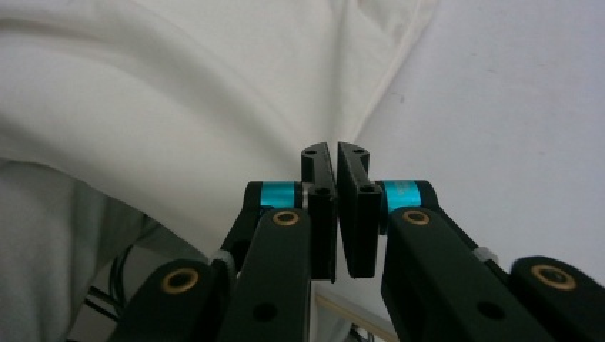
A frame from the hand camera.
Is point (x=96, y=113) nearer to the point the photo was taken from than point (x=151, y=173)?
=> No.
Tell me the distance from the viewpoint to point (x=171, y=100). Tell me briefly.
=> Looks like 16.4 cm.
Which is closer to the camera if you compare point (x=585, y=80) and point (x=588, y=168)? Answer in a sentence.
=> Point (x=588, y=168) is in front.
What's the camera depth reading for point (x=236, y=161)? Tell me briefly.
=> Depth: 14.2 cm.
